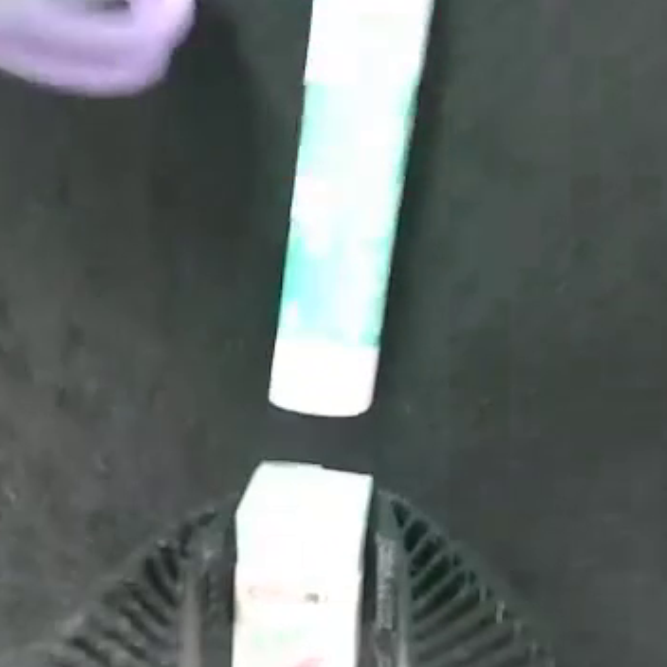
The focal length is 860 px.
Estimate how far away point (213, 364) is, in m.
0.194
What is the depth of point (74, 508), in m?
0.206
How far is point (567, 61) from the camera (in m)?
0.170
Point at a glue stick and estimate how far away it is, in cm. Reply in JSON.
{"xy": [372, 10], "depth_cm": 15.4}
